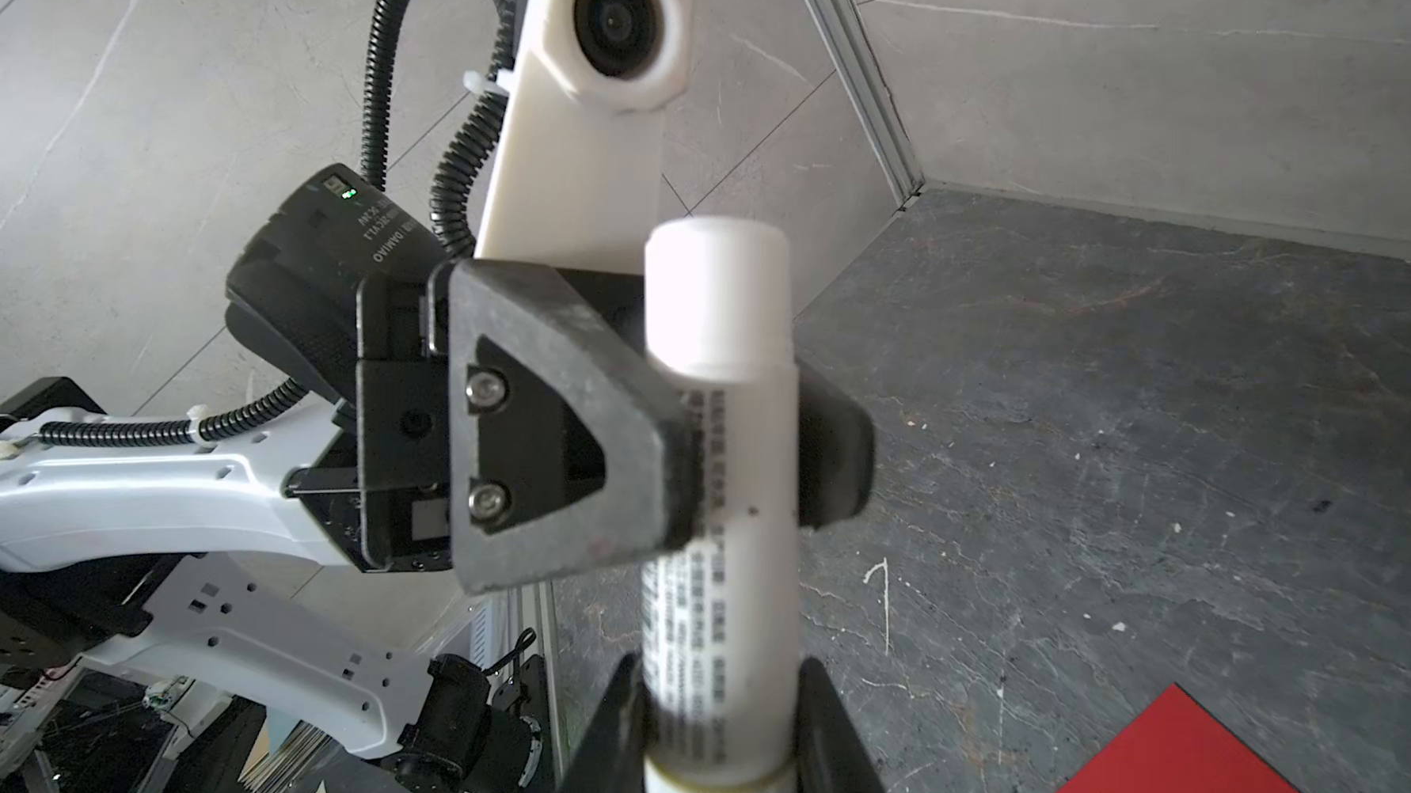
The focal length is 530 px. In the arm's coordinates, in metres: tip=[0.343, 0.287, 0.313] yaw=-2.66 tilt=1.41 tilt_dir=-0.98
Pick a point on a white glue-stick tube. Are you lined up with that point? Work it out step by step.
White glue-stick tube: at (720, 592)
Going straight down, the gripper lands at: (720, 680)
Gap right in the picture ≈ 0.017 m
Gap up in the picture ≈ -0.003 m
Picture right, in the arm's axes = (cos(yaw), sin(yaw)) = (cos(-2.66), sin(-2.66)) = (-0.886, -0.463)
Picture up, in the arm's axes = (-sin(yaw), cos(yaw)) = (0.463, -0.886)
Move = gap right * picture right + gap up * picture up = 0.017 * (-0.886, -0.463) + (-0.003) * (0.463, -0.886) = (-0.016, -0.005) m
Target = tip + move = (0.343, 0.287) + (-0.016, -0.005) = (0.327, 0.282) m
Length of the move = sqrt((-0.016)^2 + (-0.005)^2) = 0.017 m
Lined up (within 0.02 m)? 0.017 < 0.02, so yes
